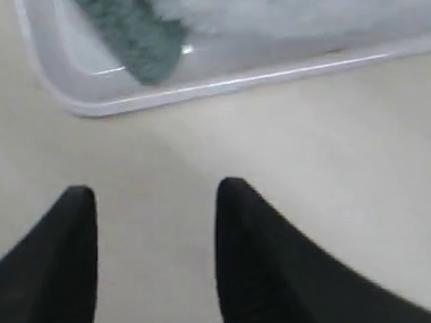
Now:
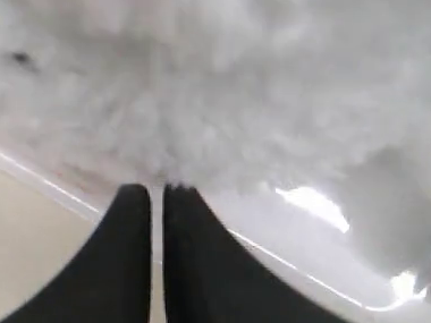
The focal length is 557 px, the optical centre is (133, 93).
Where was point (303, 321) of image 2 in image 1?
on the gripper
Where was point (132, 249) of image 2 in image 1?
on the gripper
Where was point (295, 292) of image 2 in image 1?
on the gripper
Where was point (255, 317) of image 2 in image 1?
on the gripper
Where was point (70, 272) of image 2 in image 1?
on the gripper
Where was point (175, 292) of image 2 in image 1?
on the gripper
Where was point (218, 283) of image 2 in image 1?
on the gripper
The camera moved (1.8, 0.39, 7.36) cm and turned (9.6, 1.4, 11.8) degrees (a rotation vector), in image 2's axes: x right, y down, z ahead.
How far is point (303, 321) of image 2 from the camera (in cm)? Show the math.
In image 1: it moves with the camera, so can't triangulate
Depth ≈ 6.4 cm
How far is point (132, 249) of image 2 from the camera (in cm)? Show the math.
In image 1: it moves with the camera, so can't triangulate
Depth ≈ 8.7 cm
